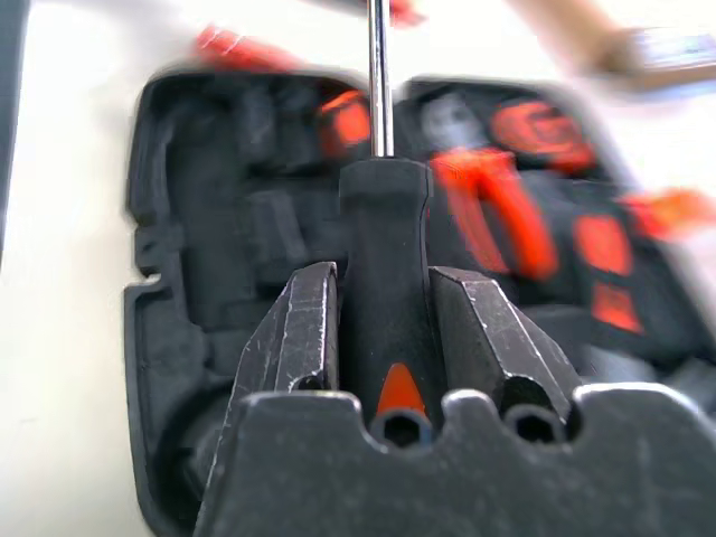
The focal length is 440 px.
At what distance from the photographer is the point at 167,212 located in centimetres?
20.2

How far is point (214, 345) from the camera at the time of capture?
0.183 meters

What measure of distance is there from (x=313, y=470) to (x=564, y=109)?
34.3 centimetres

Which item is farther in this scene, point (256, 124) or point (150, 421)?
point (256, 124)

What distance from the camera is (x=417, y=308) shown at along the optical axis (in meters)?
0.091

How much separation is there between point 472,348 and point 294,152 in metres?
0.197

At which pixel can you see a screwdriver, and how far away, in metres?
(384, 270), 0.094 metres

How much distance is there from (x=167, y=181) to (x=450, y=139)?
0.555ft

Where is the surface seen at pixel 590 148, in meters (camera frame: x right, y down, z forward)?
(0.164, -0.081, 0.301)

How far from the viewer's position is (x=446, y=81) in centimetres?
29.7

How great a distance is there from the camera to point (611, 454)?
0.142 ft

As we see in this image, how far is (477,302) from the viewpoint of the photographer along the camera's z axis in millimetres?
74

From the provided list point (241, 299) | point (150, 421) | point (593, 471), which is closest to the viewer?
point (593, 471)

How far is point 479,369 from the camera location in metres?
0.066

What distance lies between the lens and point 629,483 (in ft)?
0.134

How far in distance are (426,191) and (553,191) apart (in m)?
0.202

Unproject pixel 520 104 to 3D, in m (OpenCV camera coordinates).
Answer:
(0.119, -0.114, 0.309)

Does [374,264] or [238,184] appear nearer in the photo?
[374,264]
